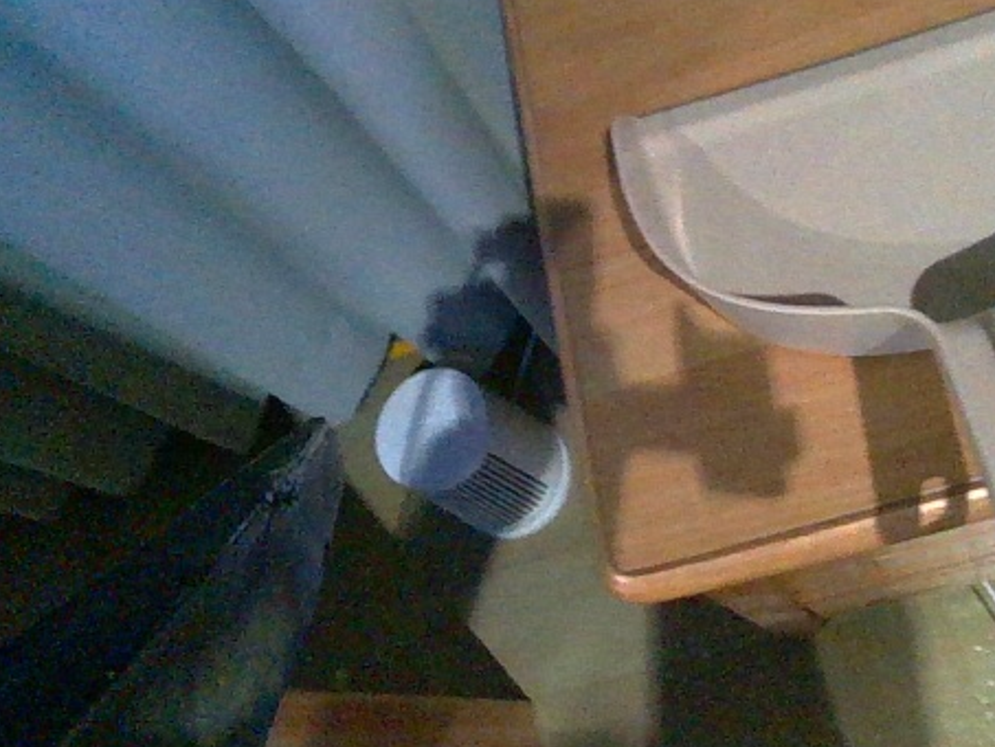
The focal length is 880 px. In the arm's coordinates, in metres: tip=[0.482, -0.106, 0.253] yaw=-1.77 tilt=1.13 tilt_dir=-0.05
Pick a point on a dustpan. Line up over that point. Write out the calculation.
Dustpan: pixel (897, 174)
Where the gripper would land: (838, 719)
Error right in the image ≈ 0.055 m
Error up in the image ≈ 0.217 m
Image right, in the arm's axes = (cos(yaw), sin(yaw)) = (cos(-1.77), sin(-1.77)) = (-0.198, -0.980)
Image up, in the arm's axes = (-sin(yaw), cos(yaw)) = (0.980, -0.198)
Move = error right × image right + error up × image up = 0.055 × (-0.198, -0.980) + 0.217 × (0.980, -0.198) = (0.202, -0.097) m
Target = tip + move = (0.482, -0.106) + (0.202, -0.097) = (0.684, -0.203) m
Distance to move = √(0.202² + (-0.097)²) = 0.224 m
Lined up to begin with (within 0.02 m)? 0.224 ≥ 0.02, so no
